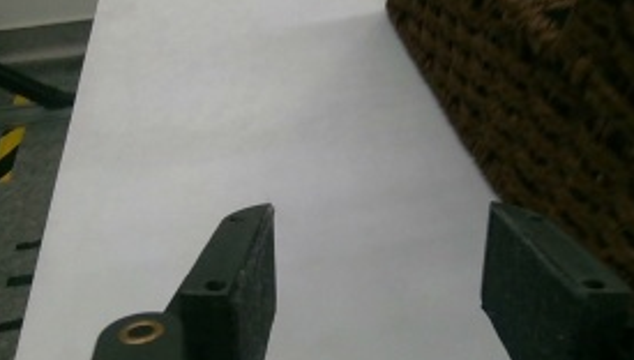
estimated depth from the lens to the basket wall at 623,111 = 13.6 cm
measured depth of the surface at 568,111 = 15.7 cm
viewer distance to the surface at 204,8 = 33.3 cm
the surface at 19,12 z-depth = 136.2 cm
